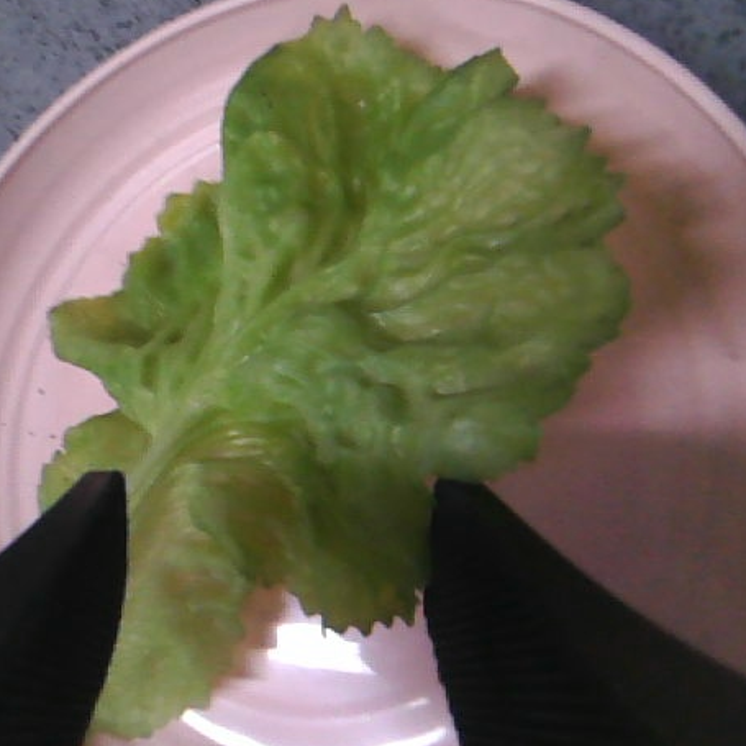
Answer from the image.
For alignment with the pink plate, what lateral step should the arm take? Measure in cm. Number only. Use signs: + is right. 7.0
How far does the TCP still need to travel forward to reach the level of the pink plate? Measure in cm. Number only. 2.7
